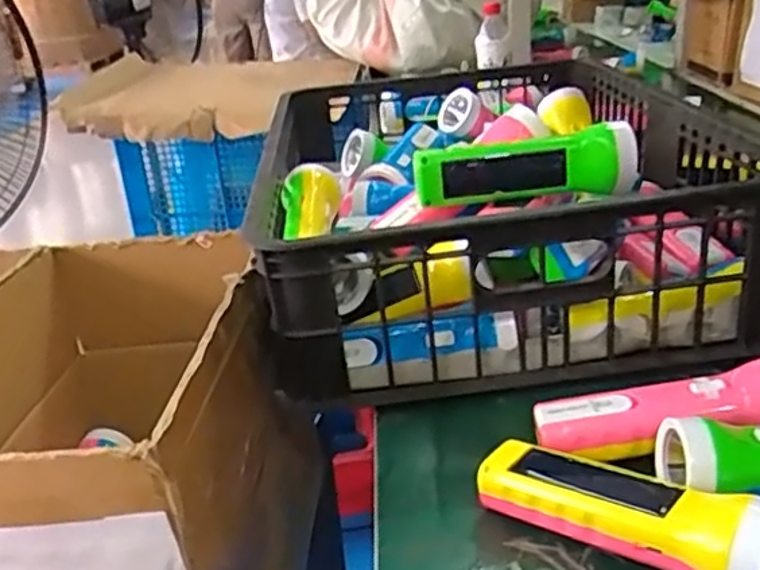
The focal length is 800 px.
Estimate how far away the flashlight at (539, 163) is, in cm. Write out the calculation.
Edges: (415, 186), (639, 155)
Actual size ≈ 17.0 cm
Size in the image = sqrt((639 - 415)^2 + (186 - 155)^2) = 226 px
Distance from the camera = focal length * actual size / size in the image = 800 * 17.0 / 226 = 60.2 cm
